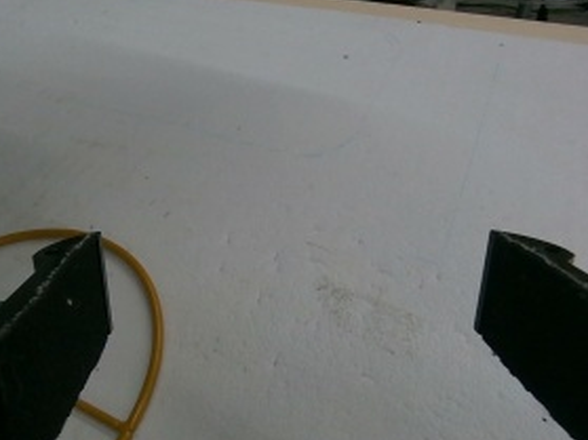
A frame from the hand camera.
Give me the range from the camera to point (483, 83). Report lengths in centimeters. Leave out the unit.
34.1

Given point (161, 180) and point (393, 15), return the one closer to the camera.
point (161, 180)

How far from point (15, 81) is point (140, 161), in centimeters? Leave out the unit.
17.9

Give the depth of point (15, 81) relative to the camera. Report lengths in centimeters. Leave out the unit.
37.2

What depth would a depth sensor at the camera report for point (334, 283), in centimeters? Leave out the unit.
22.7

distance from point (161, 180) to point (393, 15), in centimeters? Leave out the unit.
27.1

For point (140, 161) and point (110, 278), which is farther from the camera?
point (140, 161)

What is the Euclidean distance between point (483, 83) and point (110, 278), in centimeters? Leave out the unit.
28.4

